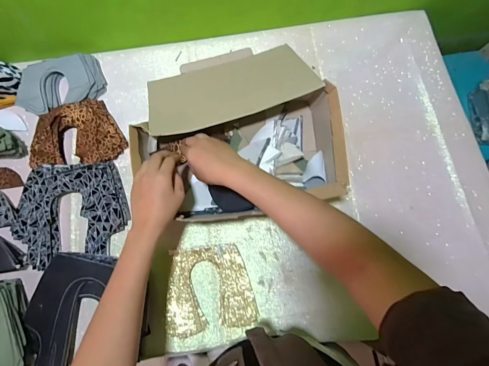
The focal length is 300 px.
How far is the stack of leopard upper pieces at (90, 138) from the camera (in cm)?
60.2
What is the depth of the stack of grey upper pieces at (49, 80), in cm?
64.6
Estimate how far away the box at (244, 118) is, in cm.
55.4
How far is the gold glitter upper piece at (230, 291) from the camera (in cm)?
51.6
